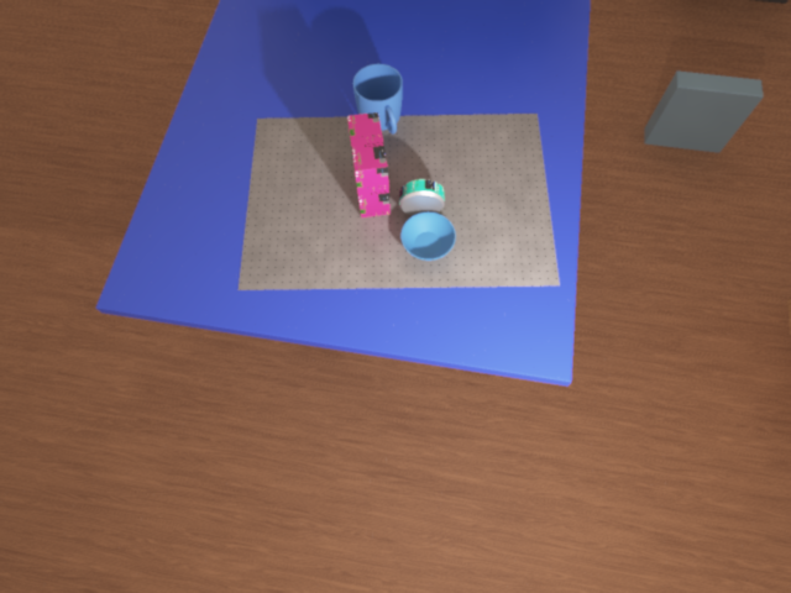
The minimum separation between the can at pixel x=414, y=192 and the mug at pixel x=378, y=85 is 0.140 meters.
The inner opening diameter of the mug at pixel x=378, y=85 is 0.093 meters.
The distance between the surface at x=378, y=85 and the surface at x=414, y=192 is 0.309 meters.
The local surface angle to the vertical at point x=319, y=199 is 90°.
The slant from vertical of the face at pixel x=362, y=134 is 90°.
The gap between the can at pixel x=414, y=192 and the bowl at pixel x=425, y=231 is 0.007 meters.
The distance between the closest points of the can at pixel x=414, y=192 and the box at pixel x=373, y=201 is 0.019 meters.
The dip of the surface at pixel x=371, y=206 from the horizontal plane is 90°.
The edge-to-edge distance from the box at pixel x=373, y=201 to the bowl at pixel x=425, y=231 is 0.048 meters.
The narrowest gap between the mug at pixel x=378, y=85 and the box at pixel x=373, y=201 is 0.051 meters.
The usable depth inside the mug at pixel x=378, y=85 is 0.089 meters.
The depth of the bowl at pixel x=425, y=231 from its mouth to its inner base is 0.030 meters.
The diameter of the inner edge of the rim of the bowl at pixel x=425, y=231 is 0.098 meters.
